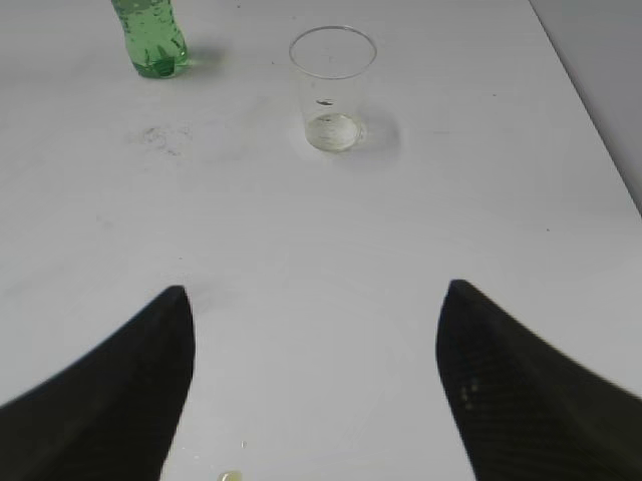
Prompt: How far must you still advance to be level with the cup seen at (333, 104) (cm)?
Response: Roughly 31.9 cm.

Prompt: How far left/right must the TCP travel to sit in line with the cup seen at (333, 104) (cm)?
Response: 1.9 cm right.

